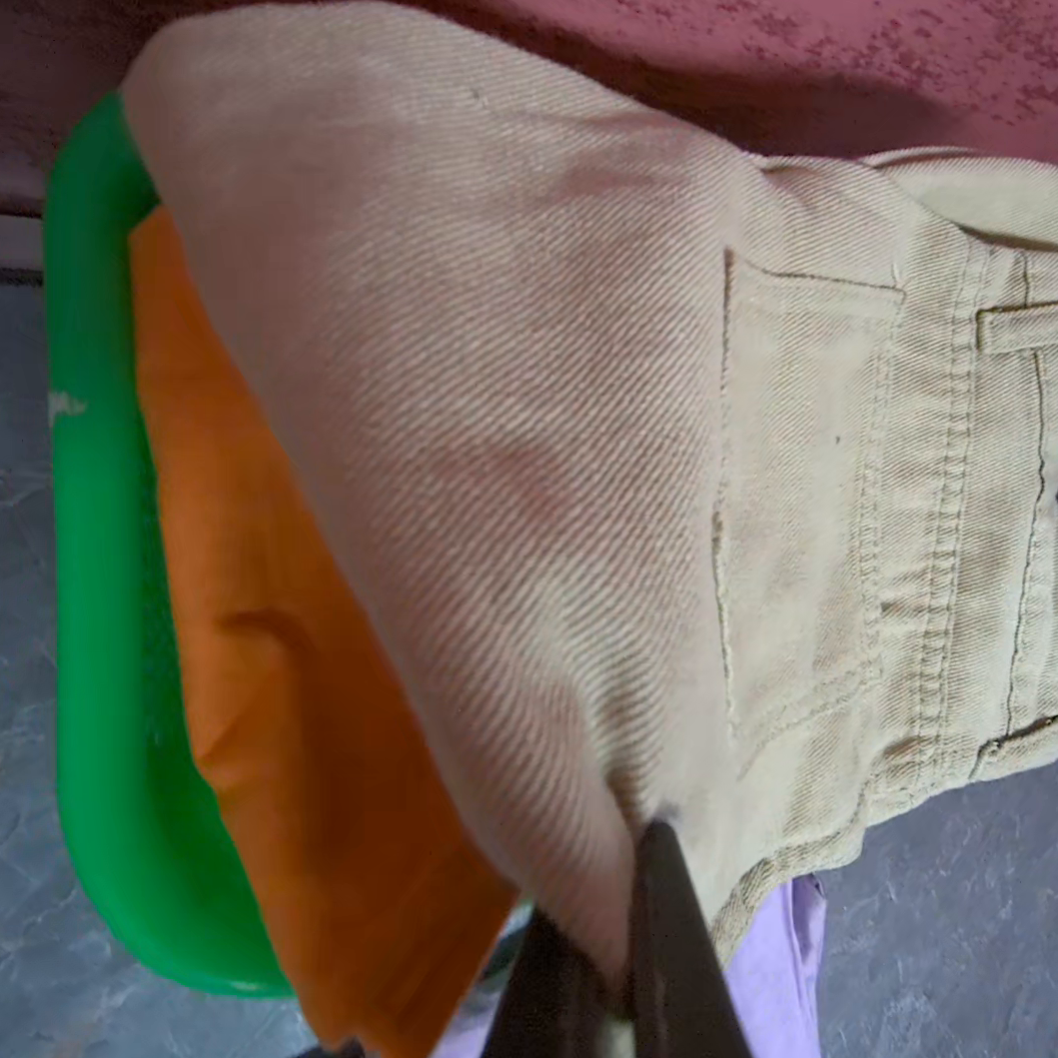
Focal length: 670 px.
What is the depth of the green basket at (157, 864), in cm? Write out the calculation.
True size: about 20.5 cm
Edges: (52, 171), (189, 986)
Apparent size = sqrt((189 - 52)^2 + (986 - 171)^2) = 826 px
Depth = focal length * true size / apparent size = 670 * 20.5 / 826 = 16.6 cm
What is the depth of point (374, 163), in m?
0.120
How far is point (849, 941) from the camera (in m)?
0.415
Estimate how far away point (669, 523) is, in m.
0.107
